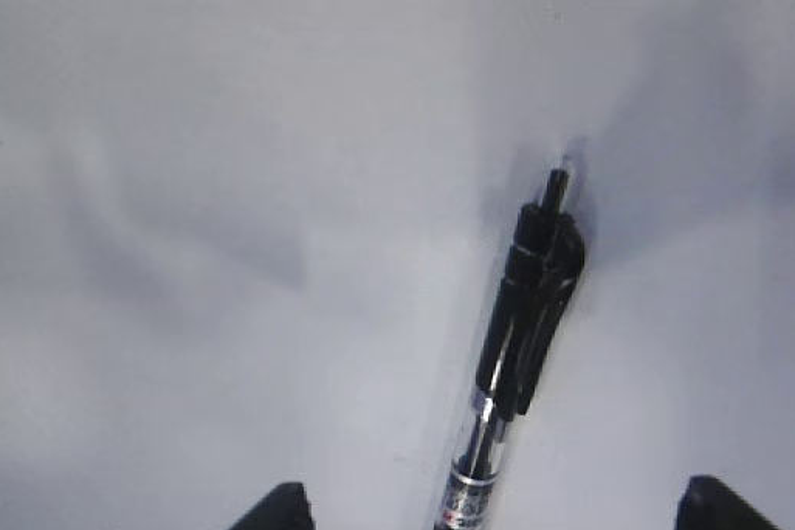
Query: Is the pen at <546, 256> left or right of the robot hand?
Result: right
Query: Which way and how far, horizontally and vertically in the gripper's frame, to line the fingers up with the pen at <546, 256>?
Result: 1.3 cm right; 2.4 cm up
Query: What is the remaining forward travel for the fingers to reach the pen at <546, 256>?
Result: 5.2 cm
